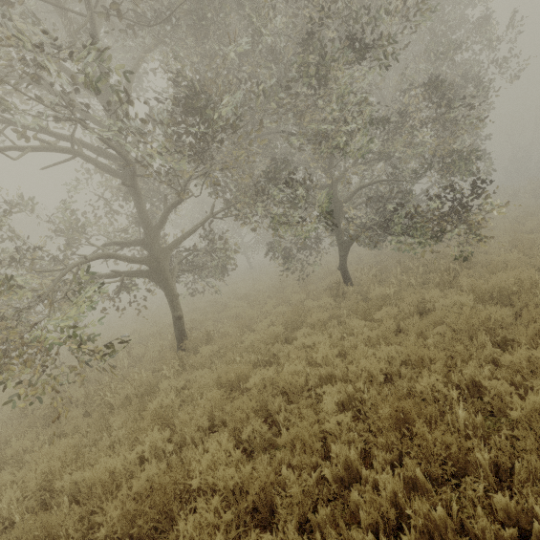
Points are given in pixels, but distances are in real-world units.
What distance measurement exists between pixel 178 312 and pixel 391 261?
9.43 metres

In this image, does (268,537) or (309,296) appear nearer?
(268,537)

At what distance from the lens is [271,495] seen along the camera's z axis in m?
3.32

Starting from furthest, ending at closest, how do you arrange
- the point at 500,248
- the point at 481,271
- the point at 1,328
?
the point at 500,248 > the point at 481,271 > the point at 1,328

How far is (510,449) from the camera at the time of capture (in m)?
3.20

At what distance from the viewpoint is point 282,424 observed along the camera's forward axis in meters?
4.72

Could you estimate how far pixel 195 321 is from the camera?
13.2m

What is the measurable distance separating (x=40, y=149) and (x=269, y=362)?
7687mm

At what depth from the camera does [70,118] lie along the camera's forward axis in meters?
6.17

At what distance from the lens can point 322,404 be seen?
4565mm

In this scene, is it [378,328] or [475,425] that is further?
[378,328]

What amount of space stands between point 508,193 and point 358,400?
29.5 m

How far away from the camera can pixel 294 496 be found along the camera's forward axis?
3182 millimetres

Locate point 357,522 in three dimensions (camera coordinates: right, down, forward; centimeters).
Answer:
(88, 251, 306)

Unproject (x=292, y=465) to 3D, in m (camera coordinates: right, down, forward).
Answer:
(0.27, 2.23, 3.51)

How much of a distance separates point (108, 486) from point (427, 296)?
7509 millimetres

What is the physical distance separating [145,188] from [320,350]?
977cm

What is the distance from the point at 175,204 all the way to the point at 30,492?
696cm

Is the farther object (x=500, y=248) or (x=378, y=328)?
(x=500, y=248)

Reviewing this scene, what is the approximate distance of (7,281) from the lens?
554 centimetres

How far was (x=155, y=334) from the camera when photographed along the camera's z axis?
40.7 feet

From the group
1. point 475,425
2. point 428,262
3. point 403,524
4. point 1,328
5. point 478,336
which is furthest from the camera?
point 428,262

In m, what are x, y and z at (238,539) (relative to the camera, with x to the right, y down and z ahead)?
(-0.32, 2.80, 3.23)
